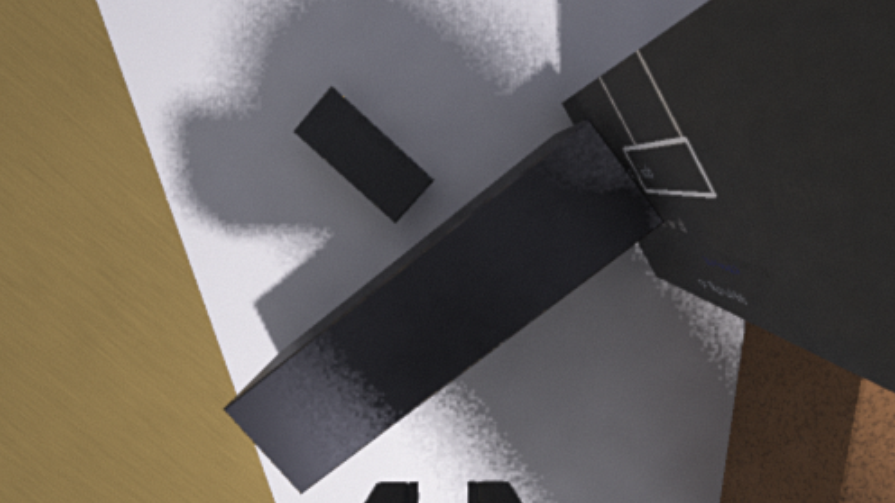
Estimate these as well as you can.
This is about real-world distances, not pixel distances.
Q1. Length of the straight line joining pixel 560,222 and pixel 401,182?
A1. About 2.7 in.

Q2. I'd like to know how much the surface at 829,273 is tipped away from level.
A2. About 90 deg.

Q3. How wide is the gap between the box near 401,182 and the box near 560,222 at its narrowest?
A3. About 0.5 in.

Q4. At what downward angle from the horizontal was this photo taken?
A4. About 82 deg.

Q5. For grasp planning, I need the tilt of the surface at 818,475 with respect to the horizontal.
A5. About 90 deg.

